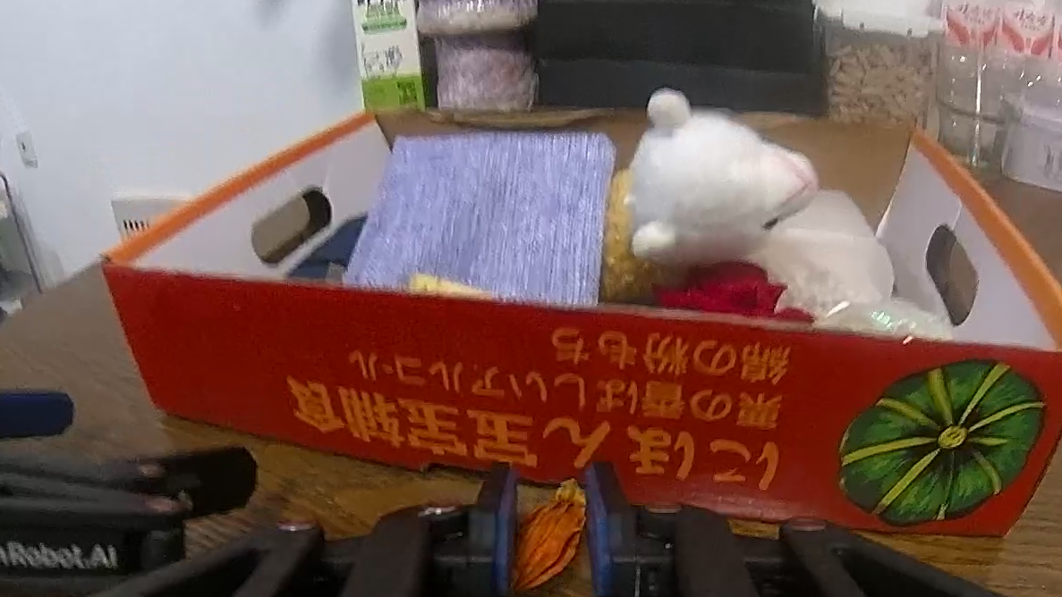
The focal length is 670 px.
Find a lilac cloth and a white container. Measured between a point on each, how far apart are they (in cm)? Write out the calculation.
Lilac cloth: at (501, 213), depth: about 26.5 cm
White container: at (1052, 148), depth: about 44.5 cm
Difference across the image: about 46.9 cm
Depth difference = 44.5 - 26.5 = 18.0 cm
Distance = sqrt(difference across the image^2 + depth difference^2) = sqrt(46.9^2 + 18.0^2) = 50.2 cm
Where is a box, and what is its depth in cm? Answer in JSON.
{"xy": [750, 418], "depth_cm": 16.4}
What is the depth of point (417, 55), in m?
0.67
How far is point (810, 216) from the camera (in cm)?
28.0
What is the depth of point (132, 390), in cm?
26.8
